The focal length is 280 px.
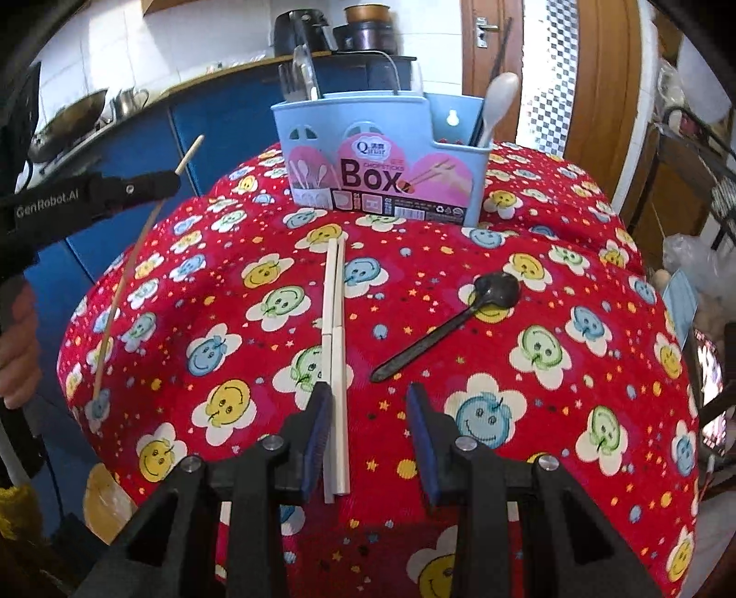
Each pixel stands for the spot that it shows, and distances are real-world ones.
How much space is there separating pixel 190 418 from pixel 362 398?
0.099m

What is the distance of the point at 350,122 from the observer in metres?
0.181

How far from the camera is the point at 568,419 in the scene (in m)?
0.109

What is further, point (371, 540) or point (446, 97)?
point (446, 97)

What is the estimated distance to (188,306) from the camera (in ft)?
0.608

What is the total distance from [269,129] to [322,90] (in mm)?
280

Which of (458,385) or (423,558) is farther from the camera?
(458,385)

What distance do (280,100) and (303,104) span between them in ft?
2.431

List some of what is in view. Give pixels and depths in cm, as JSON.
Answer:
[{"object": "black spoon", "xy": [451, 322], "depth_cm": 15.4}, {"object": "red smiley-flower cloth", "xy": [552, 368], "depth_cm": 12.7}]

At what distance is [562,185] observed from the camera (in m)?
0.286

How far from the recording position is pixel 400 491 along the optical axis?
101 millimetres

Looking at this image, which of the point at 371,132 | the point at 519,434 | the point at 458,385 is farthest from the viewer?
the point at 371,132

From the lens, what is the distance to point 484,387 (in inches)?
5.03

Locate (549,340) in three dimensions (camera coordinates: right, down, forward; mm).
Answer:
(103, 12, 138)

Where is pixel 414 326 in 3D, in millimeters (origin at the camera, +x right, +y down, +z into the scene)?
(25, 4, 156)

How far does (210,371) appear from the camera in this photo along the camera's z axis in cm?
14.8

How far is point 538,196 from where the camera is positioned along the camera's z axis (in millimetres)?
255

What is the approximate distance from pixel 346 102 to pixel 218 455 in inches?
9.70
